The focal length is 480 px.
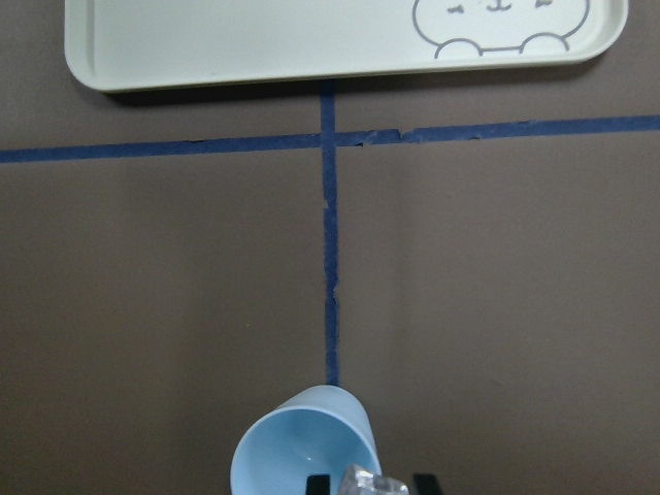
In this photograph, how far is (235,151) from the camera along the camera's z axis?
0.33 m

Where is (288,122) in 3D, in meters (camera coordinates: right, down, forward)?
(-0.030, -0.086, 0.330)

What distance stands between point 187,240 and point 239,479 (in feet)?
0.53

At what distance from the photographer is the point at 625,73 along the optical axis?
0.30 meters

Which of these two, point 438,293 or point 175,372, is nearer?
point 438,293

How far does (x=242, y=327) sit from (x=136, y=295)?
8.1cm

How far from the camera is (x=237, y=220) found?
33.3cm

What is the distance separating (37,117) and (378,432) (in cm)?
33.5

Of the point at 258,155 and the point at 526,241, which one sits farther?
the point at 258,155

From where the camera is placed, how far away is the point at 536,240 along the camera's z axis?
30.8 centimetres

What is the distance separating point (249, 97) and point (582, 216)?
23.6 cm

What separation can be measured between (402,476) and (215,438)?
0.13 meters

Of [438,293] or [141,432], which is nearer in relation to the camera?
[438,293]

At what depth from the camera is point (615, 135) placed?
0.30 m

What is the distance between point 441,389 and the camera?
1.026 feet

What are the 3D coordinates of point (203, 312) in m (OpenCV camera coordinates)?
(-0.089, 0.047, 0.334)

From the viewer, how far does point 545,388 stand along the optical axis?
30.5 centimetres

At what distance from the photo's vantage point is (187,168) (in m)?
0.34

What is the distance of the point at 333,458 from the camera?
312 millimetres

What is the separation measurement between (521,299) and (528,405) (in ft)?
0.22

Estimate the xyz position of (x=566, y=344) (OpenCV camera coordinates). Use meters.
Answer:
(0.150, 0.063, 0.304)
